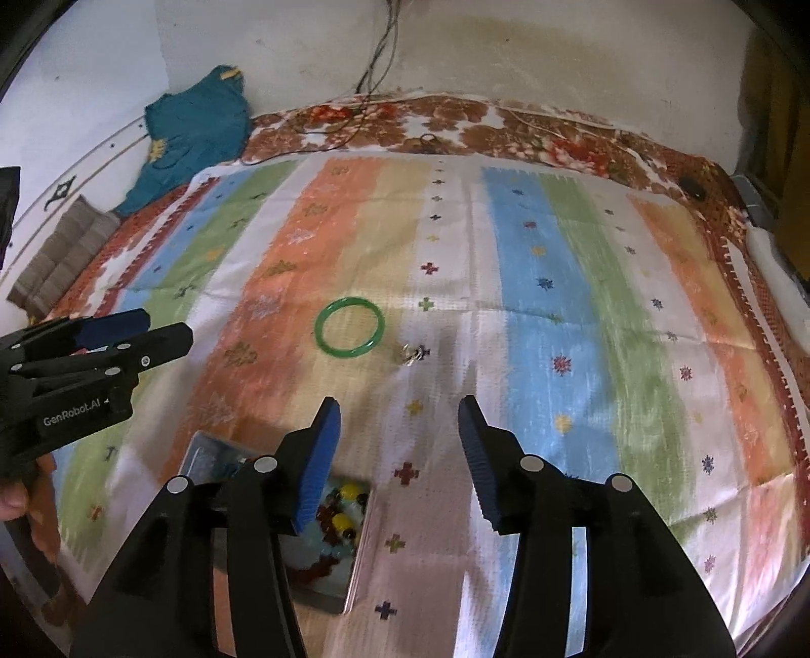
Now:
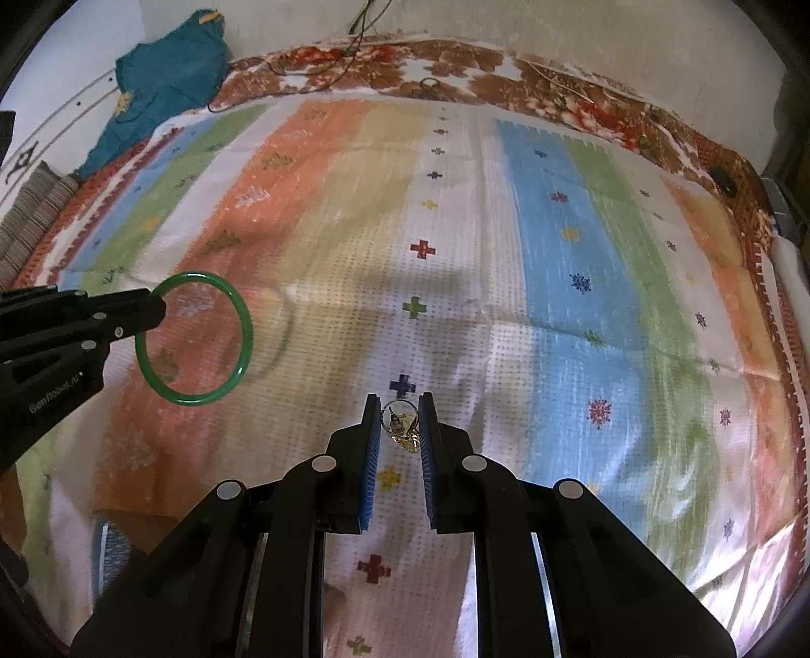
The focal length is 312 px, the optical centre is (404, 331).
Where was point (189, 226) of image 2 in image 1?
[251, 257]
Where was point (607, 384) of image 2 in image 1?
[566, 346]
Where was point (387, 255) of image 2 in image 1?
[405, 273]
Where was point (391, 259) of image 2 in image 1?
[408, 275]
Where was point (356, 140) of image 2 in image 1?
[375, 193]
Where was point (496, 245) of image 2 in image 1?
[481, 263]
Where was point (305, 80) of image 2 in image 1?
[324, 138]
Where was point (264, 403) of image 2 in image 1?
[326, 368]
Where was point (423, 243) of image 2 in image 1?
[429, 264]
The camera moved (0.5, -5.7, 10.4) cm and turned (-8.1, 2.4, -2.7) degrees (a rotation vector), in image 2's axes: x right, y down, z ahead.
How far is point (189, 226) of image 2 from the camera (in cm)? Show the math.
Same point in image 1: (251, 257)
Lens distortion: too large to triangulate
Depth ≈ 26.4 cm
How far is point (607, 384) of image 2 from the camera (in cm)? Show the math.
Same point in image 1: (566, 346)
Lens distortion: too large to triangulate
Depth ≈ 19.4 cm
